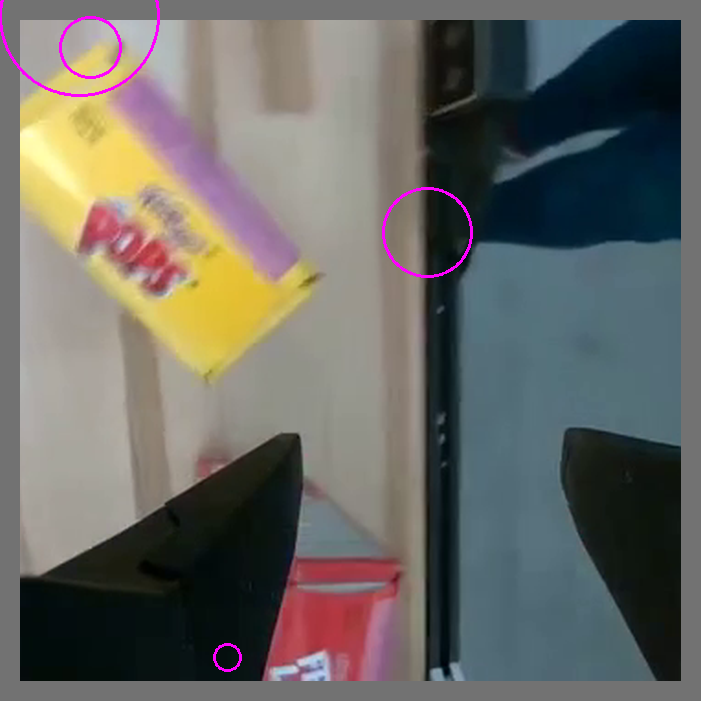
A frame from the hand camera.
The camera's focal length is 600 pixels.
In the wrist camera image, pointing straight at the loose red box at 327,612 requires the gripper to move down.
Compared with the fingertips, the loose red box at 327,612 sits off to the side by 2.4cm left.
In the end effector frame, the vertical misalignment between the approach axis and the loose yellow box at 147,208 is 4.1cm up.
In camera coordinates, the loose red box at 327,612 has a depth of 16.7cm.
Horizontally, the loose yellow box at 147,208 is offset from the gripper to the left.
